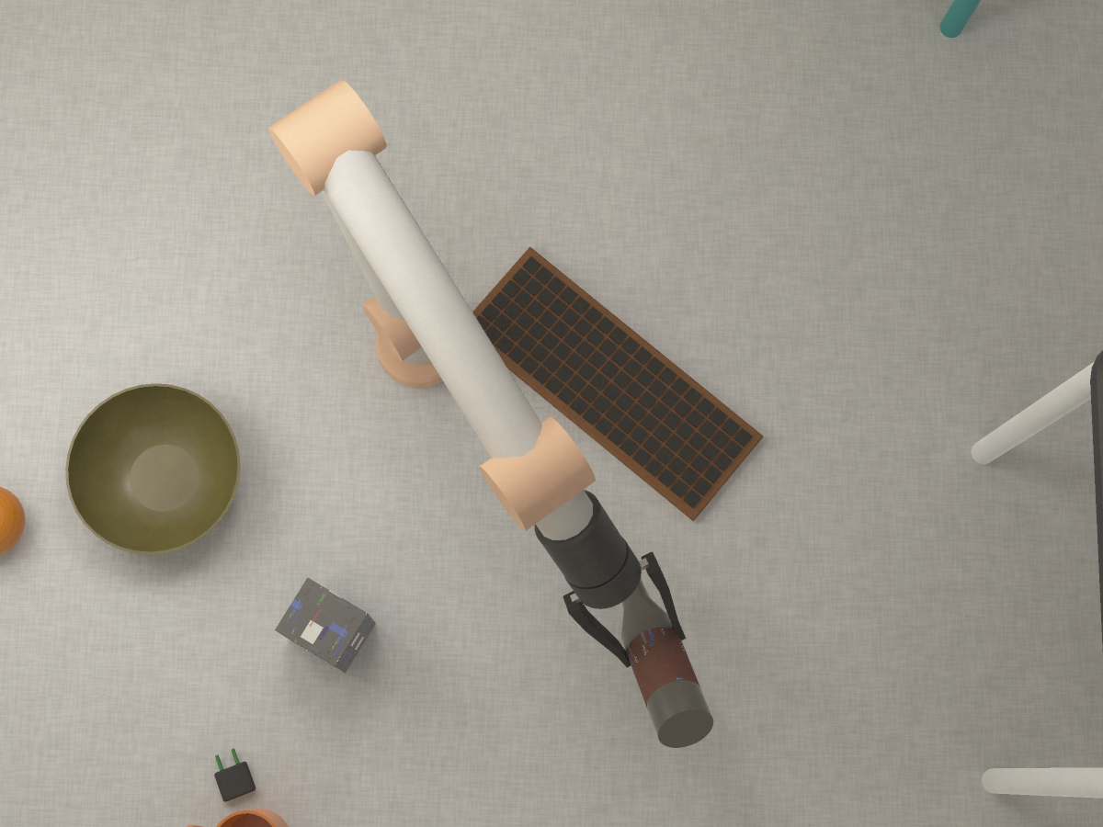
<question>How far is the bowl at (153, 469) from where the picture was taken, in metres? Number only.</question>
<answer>2.01</answer>
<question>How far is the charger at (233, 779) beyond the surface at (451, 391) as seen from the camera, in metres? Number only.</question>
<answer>0.29</answer>
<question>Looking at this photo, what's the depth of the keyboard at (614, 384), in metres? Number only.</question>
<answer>2.04</answer>
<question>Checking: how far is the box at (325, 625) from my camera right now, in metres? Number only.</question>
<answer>1.86</answer>
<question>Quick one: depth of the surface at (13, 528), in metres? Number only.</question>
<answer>1.94</answer>
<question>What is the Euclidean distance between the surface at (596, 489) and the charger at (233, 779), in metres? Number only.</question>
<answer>0.53</answer>
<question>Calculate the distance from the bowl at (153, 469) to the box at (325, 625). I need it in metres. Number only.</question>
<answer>0.31</answer>
